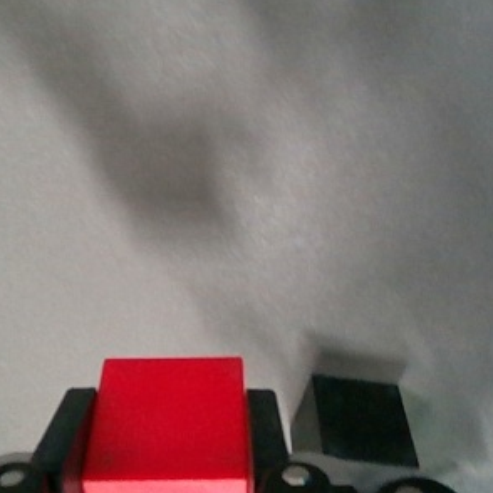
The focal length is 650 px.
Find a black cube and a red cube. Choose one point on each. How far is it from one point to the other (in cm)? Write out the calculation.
Black cube: at (361, 418), depth ≈ 22.1 cm
Red cube: at (165, 460), depth ≈ 12.9 cm
Gap across the image ≈ 6.6 cm
Depth gap = 22.1 - 12.9 = 9.2 cm
Straight-line distance = √(gap across the image² + depth gap²) = √(6.6² + 9.2²) = 11.3 cm
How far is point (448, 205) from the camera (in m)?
0.191
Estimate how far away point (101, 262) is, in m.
0.207
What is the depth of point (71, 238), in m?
0.202
